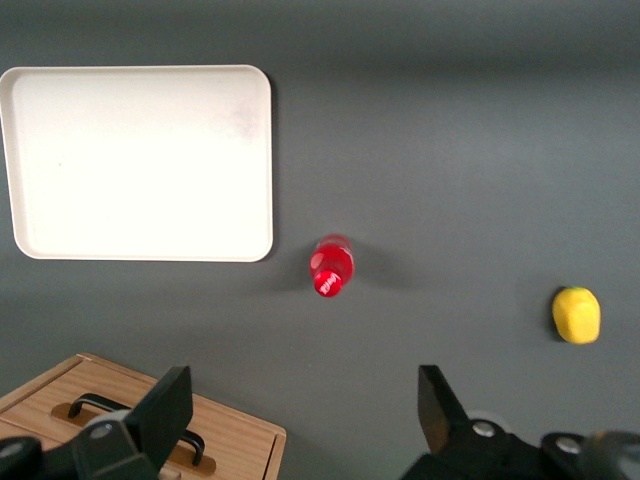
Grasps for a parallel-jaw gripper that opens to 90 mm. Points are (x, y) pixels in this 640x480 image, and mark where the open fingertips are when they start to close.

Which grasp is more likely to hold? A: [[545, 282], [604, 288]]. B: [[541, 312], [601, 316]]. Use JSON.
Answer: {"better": "B", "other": "slips"}

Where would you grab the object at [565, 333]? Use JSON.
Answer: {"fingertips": [[540, 314], [602, 306]]}

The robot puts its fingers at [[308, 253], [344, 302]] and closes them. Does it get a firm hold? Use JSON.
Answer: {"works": true}

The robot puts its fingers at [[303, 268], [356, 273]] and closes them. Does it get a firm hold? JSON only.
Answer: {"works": true}

